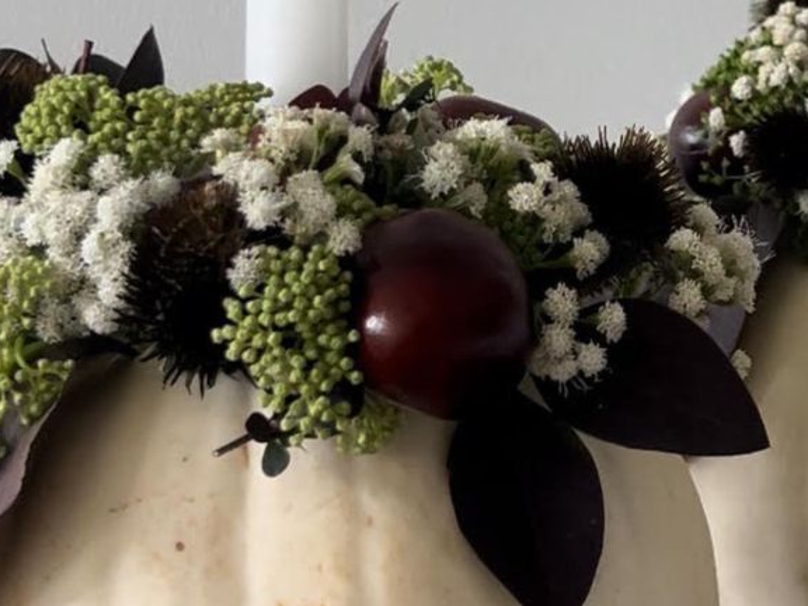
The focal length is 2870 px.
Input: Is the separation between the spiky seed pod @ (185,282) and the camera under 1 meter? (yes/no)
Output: Yes.
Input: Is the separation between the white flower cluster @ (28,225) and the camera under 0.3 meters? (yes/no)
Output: No.
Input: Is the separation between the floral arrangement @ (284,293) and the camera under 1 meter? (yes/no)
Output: Yes.
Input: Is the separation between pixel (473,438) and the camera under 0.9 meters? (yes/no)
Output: Yes.
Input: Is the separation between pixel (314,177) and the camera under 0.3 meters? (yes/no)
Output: No.
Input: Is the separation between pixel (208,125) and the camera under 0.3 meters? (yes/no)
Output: No.
